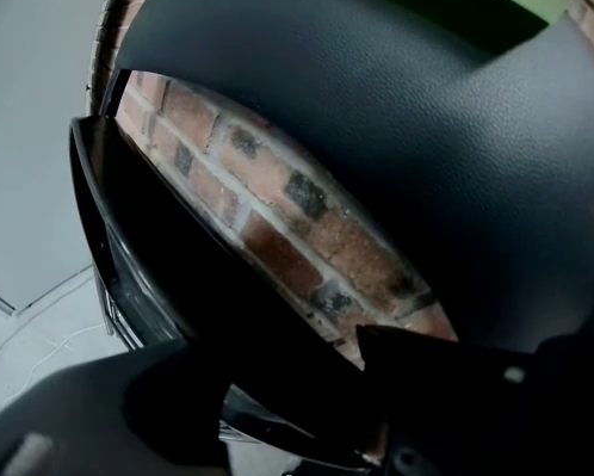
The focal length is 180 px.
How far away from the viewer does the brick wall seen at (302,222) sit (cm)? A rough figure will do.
16 cm.

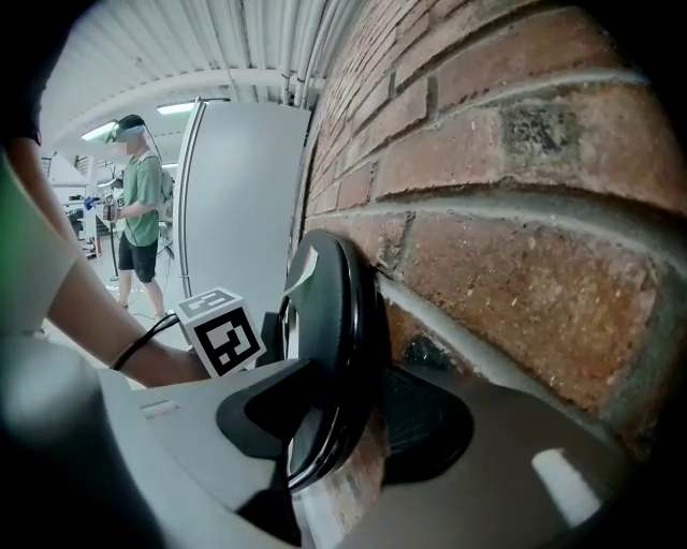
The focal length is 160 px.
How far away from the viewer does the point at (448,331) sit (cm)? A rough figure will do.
7 cm.

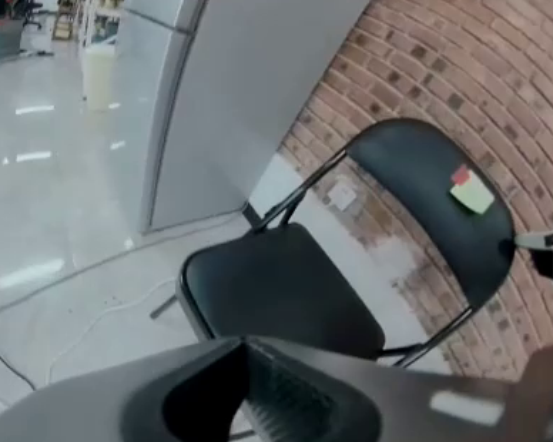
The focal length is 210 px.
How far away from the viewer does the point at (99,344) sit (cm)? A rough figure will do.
42 cm.

